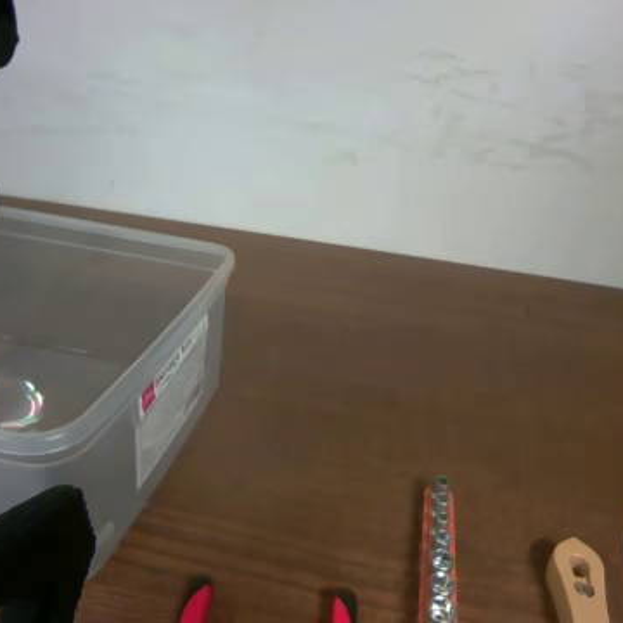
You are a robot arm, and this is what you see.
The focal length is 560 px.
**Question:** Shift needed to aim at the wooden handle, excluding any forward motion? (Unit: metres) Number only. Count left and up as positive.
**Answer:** [-0.110, -0.166]

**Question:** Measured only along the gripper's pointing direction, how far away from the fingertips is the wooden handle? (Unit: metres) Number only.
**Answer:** 0.131

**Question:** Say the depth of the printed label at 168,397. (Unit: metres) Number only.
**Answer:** 0.279

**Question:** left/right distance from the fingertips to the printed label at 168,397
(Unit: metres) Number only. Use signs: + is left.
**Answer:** 0.096

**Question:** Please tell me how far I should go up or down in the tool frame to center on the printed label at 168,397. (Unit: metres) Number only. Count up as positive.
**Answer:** -0.084

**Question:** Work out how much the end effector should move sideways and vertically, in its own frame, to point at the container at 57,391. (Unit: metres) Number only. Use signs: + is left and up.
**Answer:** [0.199, -0.131]

